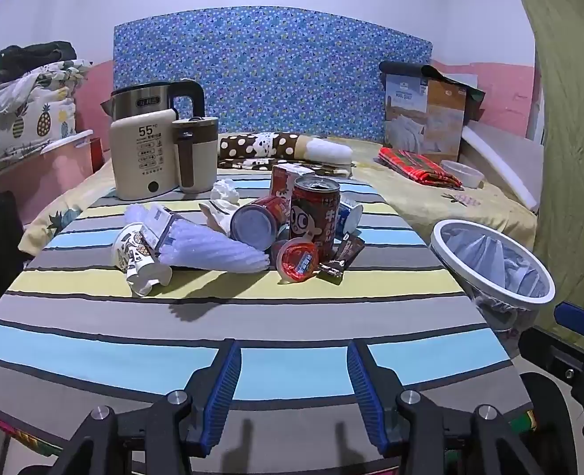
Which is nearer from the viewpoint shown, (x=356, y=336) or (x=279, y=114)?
(x=356, y=336)

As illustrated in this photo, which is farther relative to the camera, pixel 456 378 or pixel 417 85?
pixel 417 85

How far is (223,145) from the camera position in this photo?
2.868ft

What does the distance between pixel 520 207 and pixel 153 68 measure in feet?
6.48

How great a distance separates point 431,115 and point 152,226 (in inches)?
54.33

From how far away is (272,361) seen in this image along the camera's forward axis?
0.18 m

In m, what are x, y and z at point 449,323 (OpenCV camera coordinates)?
(0.153, 0.079, 0.222)

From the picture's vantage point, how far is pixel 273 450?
12.1 centimetres

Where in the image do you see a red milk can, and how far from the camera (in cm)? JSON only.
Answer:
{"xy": [314, 216], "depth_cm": 27.0}

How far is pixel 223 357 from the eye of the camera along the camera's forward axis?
9.4 centimetres

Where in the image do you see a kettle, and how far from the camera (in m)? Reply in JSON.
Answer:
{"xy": [144, 150], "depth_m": 0.419}

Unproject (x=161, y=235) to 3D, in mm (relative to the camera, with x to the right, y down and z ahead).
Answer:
(-115, -4, 221)

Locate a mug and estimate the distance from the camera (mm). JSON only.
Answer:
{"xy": [195, 153], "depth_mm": 433}

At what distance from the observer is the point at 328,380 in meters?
0.17

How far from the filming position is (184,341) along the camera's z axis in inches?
7.49

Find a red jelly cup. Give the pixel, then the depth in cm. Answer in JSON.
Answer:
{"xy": [298, 259], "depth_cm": 26.9}

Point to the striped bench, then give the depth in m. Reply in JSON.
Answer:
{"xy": [122, 318], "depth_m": 0.203}

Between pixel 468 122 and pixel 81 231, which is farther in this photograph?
pixel 468 122

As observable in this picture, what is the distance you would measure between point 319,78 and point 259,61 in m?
0.36

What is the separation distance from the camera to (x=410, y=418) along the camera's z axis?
0.06 m

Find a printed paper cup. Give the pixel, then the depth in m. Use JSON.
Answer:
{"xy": [137, 252], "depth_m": 0.237}

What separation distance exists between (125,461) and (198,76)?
1652mm

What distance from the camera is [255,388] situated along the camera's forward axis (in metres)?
0.16
